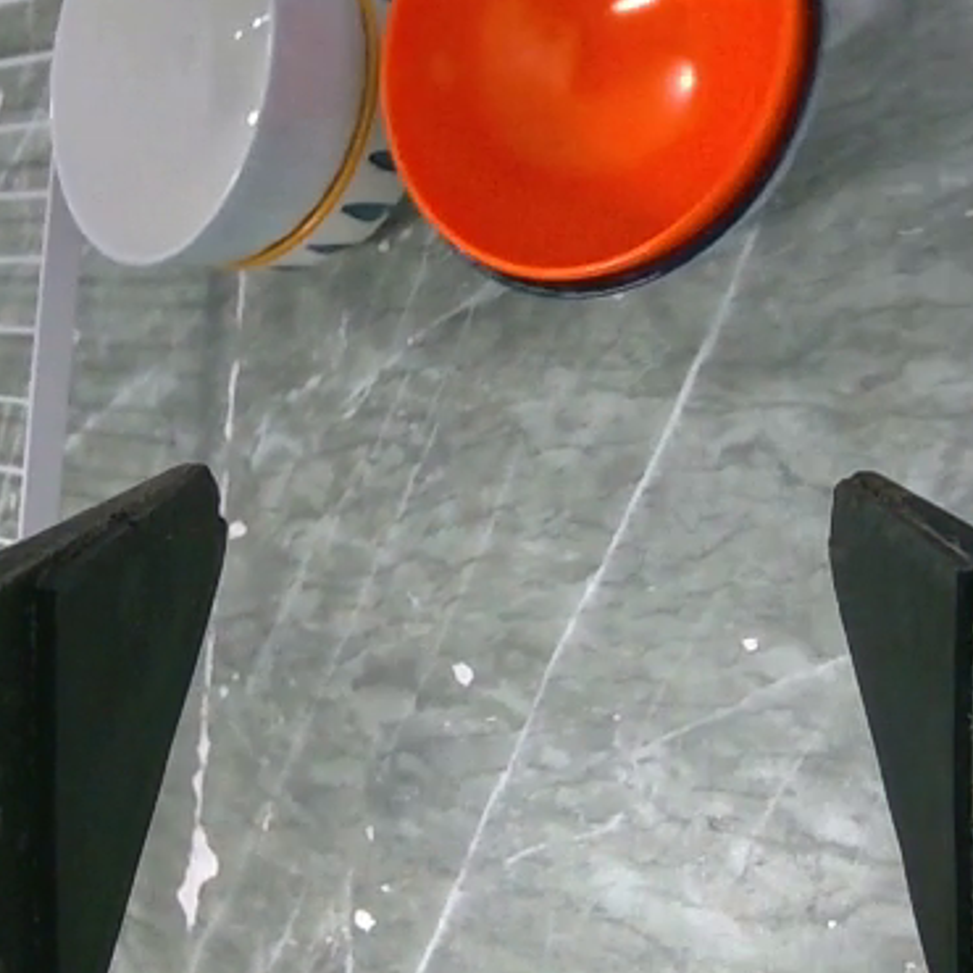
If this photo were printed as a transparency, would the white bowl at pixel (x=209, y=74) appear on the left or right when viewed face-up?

left

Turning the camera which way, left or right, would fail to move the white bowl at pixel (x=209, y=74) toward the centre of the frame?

right

